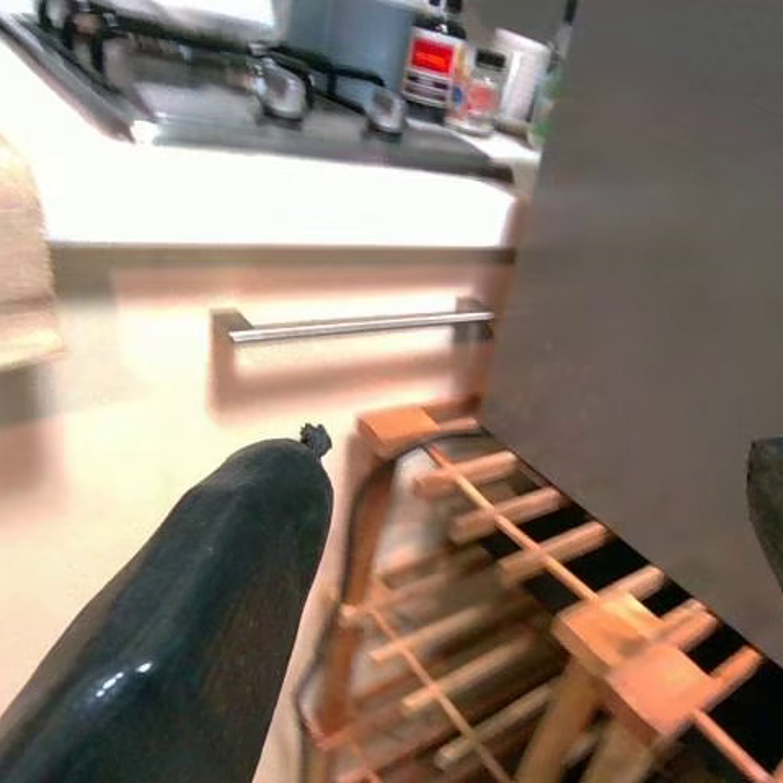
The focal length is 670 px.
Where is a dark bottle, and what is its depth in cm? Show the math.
Pixel: (436, 57)
Edges: (409, 53), (461, 64)
Apparent size = sqrt((461 - 409)^2 + (64 - 53)^2) = 53 px
Real size ≈ 6.0 cm
Depth = focal length * real size / apparent size = 670 * 6.0 / 53 = 75.8 cm
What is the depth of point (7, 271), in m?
0.270
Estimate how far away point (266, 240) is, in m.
0.356
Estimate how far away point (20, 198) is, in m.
0.264
